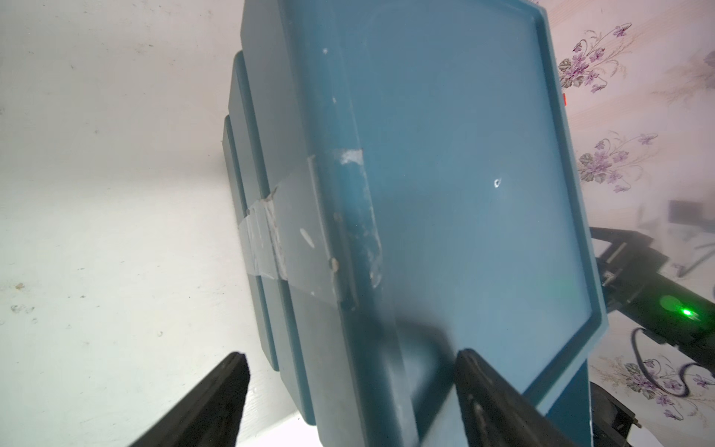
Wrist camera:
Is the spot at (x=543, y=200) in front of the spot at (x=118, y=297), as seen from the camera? yep
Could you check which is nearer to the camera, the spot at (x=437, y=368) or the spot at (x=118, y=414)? the spot at (x=437, y=368)
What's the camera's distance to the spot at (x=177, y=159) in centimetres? 25.1 centimeters
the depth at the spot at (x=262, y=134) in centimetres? 11.1 centimeters
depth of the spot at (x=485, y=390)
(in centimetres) 7.4 centimeters
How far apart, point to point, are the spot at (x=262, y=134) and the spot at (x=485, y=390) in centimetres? 12.1 centimeters
